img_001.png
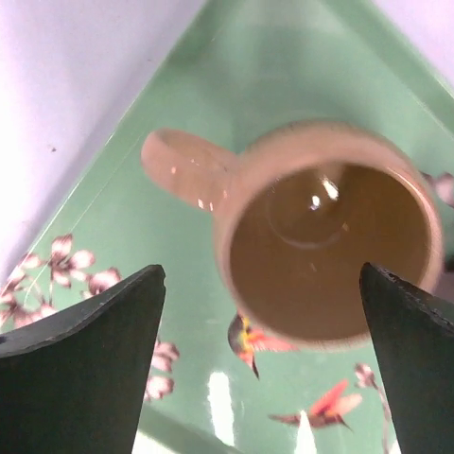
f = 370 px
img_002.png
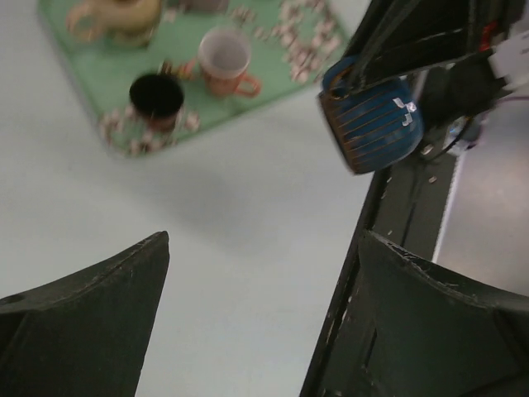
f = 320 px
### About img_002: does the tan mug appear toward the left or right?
Left.

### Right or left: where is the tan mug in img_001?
Right.

